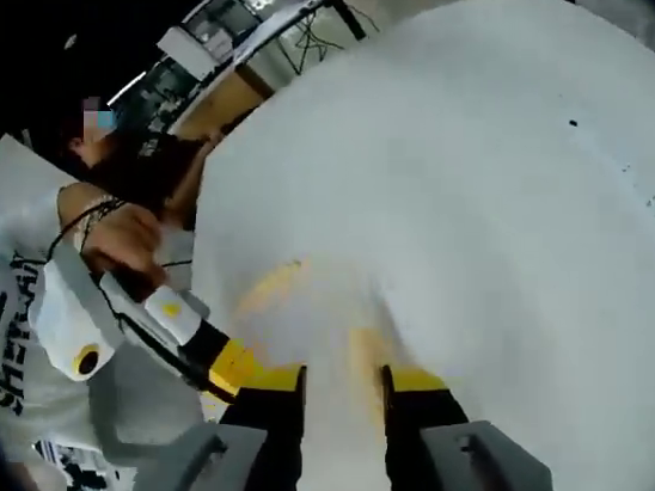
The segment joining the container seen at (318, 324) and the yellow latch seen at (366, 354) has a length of 0.06m.
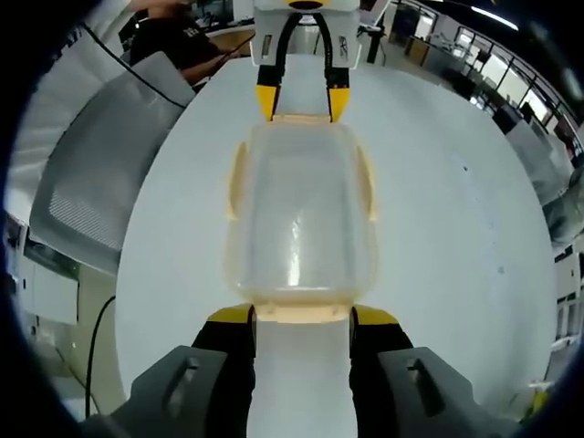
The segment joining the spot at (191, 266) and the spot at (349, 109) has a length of 0.36m.
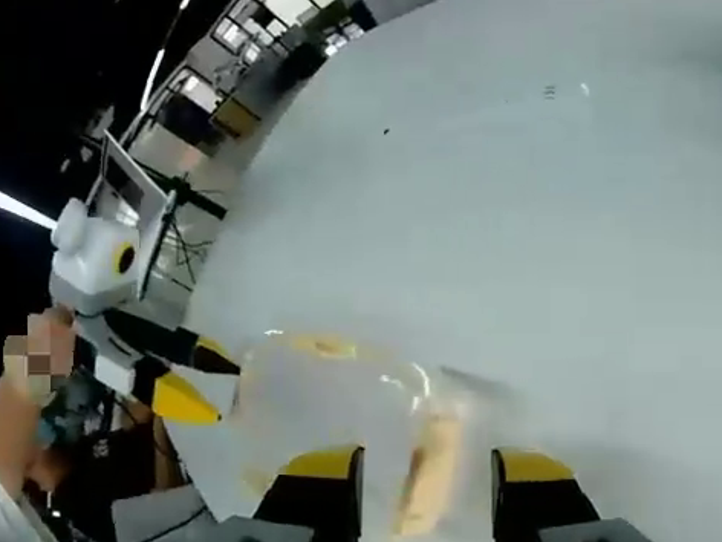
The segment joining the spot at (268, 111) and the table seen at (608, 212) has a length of 5.33m.
